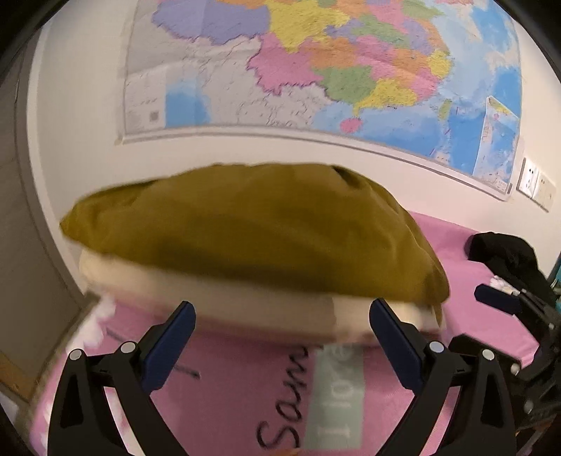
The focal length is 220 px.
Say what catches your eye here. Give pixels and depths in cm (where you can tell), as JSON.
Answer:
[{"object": "pale green label", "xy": [333, 396], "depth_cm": 15.0}, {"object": "large wall map", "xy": [316, 70], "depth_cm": 26.4}, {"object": "black garment", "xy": [505, 253]}, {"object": "folded cream garment", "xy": [267, 312], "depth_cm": 17.3}, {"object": "folded olive-green garment", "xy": [245, 228], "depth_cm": 17.4}, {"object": "pink bed cover", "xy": [228, 396], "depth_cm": 14.4}]

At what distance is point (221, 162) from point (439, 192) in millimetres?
435

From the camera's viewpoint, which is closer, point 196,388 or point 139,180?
point 196,388

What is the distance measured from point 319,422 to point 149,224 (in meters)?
0.230

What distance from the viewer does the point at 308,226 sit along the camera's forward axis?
180 millimetres

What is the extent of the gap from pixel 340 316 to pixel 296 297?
0.136 feet

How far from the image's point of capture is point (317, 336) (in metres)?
0.174

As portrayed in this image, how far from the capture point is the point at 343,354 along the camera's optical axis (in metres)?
0.185

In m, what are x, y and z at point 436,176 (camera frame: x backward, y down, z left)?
(-0.323, -0.124, -0.297)

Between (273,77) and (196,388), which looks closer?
(196,388)

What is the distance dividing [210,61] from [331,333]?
44.1cm

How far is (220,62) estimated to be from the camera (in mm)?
269

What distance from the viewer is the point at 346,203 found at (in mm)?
187

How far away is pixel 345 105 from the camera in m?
0.292

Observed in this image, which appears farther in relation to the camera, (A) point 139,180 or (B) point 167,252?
(A) point 139,180

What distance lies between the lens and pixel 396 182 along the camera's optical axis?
350mm

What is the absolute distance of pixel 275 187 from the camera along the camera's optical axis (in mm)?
217

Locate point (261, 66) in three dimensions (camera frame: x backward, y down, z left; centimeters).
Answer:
(-27.0, -29.0, 3.3)
